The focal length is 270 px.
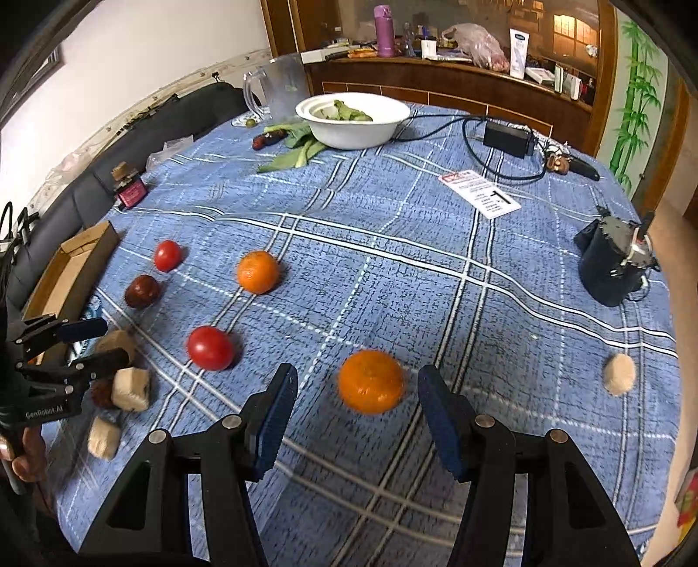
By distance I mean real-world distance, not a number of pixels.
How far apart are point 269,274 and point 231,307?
0.041 m

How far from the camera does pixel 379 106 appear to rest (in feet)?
1.036

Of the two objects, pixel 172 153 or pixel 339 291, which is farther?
pixel 172 153

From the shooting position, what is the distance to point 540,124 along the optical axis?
49.9 centimetres

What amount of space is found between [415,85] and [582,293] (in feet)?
2.767

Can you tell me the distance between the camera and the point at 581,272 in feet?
0.555

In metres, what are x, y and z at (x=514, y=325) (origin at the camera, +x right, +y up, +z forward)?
(0.106, -0.016, 0.156)

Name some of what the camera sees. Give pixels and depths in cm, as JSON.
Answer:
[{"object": "worktop", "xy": [392, 261], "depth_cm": 19.6}, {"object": "orange", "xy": [371, 381], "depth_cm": 12.6}]

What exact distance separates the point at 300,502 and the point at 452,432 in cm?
9.7

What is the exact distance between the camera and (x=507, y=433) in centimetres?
6.5

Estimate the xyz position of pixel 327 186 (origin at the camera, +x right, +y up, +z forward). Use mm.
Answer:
(-30, 121, 267)

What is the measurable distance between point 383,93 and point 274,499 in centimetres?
106.7

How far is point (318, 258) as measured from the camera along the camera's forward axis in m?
0.208

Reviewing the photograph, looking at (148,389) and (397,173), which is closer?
(148,389)

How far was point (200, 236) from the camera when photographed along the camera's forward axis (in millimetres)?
242

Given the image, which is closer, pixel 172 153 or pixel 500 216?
pixel 500 216

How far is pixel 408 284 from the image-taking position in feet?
0.602

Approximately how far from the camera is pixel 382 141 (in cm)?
30.4
